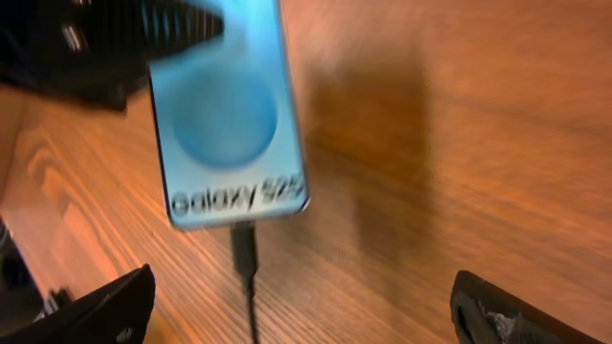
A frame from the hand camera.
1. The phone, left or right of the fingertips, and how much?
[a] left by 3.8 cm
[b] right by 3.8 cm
a
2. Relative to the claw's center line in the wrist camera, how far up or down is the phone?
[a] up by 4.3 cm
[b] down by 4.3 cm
a
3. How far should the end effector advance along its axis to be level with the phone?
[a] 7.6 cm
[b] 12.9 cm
a
